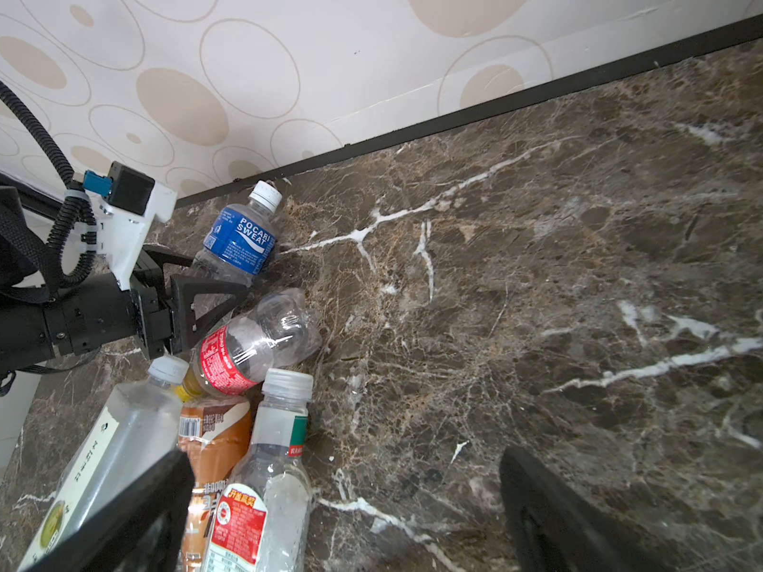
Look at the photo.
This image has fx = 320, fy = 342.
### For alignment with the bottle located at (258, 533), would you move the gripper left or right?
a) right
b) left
b

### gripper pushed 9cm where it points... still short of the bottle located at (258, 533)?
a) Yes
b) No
b

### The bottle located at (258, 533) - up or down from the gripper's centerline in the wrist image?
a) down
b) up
a

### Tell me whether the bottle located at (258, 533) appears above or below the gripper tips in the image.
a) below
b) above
a

